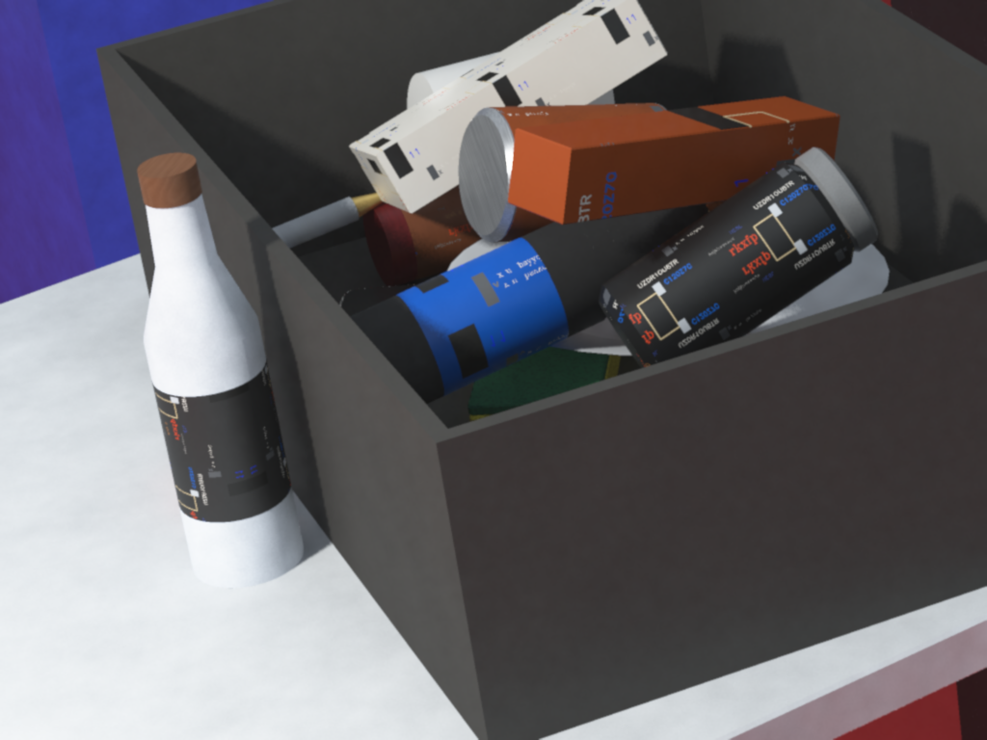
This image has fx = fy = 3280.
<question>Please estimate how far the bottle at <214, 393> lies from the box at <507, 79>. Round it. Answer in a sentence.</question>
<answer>The distance is about 31 cm.</answer>
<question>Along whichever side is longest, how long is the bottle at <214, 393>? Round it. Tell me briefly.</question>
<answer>Around 24 cm long.</answer>
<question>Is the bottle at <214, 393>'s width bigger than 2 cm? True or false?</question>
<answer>True</answer>
